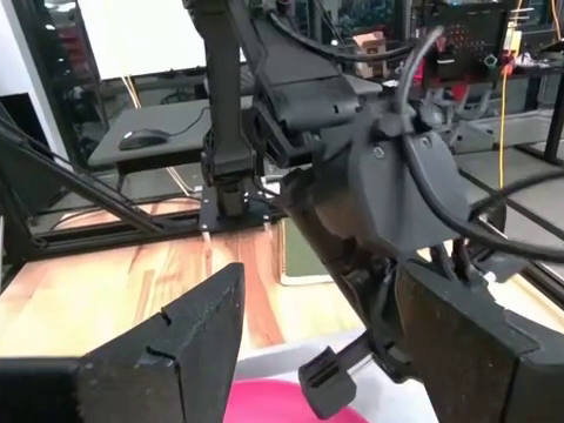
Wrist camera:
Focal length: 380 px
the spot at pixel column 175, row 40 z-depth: 276 cm
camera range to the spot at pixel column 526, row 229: 206 cm
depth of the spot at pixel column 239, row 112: 55 cm
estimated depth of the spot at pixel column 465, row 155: 308 cm
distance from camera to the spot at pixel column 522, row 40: 232 cm
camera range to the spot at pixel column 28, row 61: 292 cm
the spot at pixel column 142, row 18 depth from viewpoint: 269 cm
